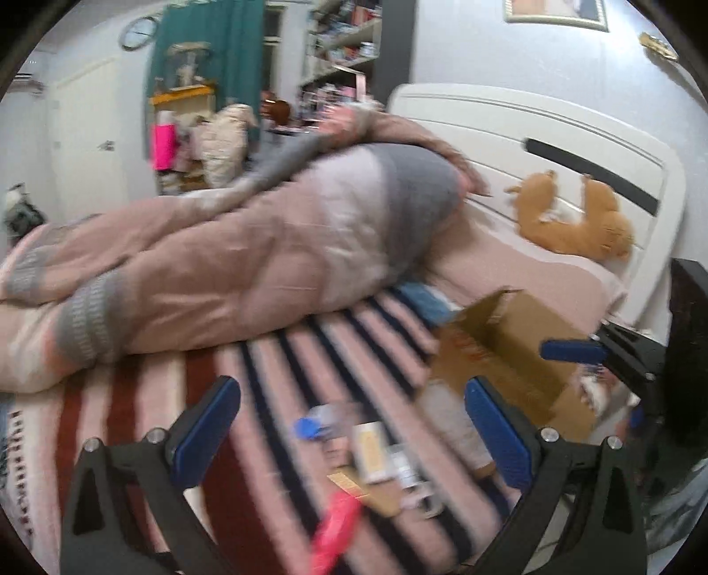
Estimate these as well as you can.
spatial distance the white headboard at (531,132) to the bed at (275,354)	103.4 centimetres.
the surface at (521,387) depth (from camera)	19.7 centimetres.
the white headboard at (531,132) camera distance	65.7 centimetres.
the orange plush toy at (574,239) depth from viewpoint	57.3 centimetres.
